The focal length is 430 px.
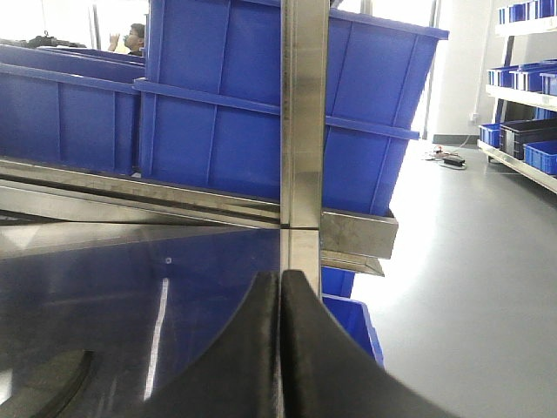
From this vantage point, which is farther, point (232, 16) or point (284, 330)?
point (232, 16)

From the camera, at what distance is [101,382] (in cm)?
35.6

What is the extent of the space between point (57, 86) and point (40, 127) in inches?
3.50

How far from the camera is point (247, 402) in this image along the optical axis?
0.200ft

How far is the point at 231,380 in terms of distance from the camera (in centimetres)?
6.8

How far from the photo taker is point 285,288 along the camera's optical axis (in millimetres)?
105

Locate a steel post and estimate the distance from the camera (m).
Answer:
(304, 131), 0.639 m

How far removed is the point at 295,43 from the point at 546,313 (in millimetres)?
2166

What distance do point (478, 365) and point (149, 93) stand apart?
68.00 inches

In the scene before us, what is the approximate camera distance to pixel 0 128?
80.1 centimetres

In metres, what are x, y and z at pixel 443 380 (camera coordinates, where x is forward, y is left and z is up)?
(1.690, -0.648, -0.727)

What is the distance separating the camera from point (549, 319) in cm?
208.6

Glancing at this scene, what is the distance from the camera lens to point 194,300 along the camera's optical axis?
47.9cm

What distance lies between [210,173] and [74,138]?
26.6 centimetres

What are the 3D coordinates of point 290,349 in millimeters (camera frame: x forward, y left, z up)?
(95, -3, -34)

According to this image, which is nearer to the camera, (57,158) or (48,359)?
(48,359)

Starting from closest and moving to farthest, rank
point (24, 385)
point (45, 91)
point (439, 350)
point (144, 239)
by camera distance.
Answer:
point (24, 385) < point (144, 239) < point (45, 91) < point (439, 350)

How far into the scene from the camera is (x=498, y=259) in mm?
2707
